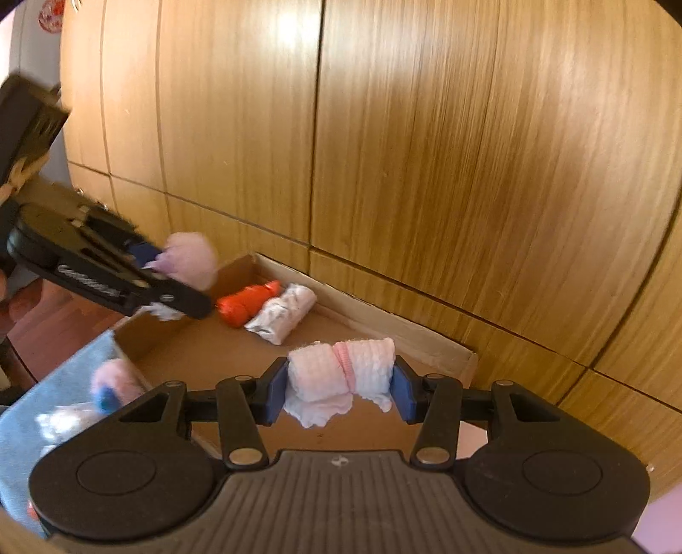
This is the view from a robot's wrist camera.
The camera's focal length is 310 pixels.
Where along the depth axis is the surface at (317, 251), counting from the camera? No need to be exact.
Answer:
The surface at (317, 251) sits about 0.37 m away.
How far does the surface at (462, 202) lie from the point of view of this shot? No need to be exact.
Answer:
That's 0.25 m.
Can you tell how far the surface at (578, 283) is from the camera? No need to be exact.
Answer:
0.22 m from the camera.
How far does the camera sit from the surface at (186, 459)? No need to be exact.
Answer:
Estimated at 0.05 m.
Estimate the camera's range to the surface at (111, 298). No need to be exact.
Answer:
Its depth is about 0.13 m.
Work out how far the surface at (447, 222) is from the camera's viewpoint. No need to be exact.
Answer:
Close to 0.27 m.
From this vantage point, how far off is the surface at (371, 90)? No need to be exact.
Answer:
I'd say 0.24 m.
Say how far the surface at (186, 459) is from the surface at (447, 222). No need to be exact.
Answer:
Close to 0.27 m.
